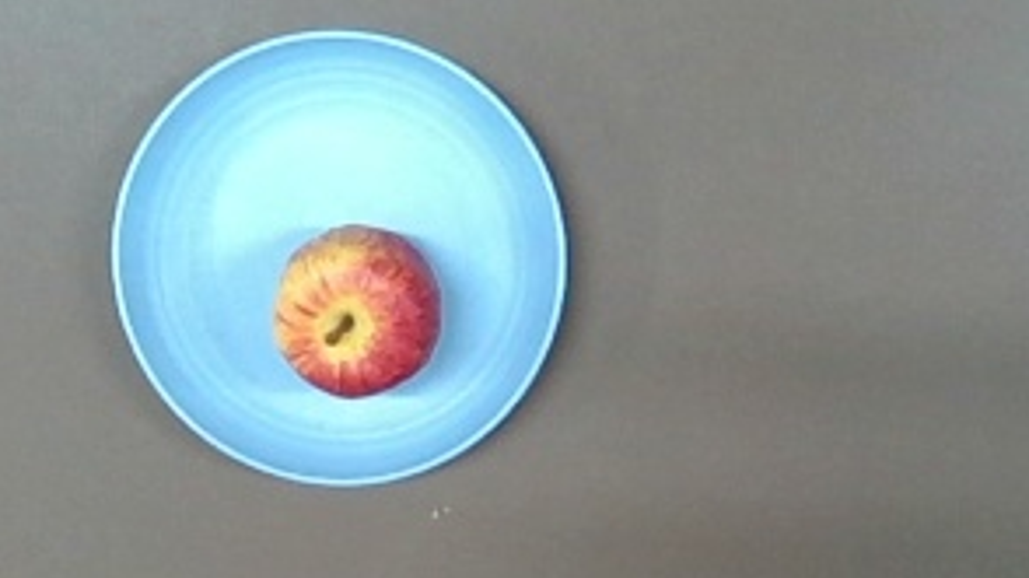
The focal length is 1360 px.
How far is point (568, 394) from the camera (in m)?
0.633
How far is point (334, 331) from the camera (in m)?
0.564
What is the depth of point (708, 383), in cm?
63.2
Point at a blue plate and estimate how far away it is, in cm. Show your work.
Location: (313, 134)
Edges: (113, 259), (565, 259)
Size in the image = 565 - 113 = 452 px
True size ~ 19.9 cm
Depth = focal length * true size / size in the image = 1360 * 19.9 / 452 = 59.9 cm
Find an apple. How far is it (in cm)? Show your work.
Location: (362, 303)
Edges: (357, 225), (357, 397)
Size in the image = 397 - 225 = 172 px
True size ~ 7.1 cm
Depth = focal length * true size / size in the image = 1360 * 7.1 / 172 = 56.1 cm
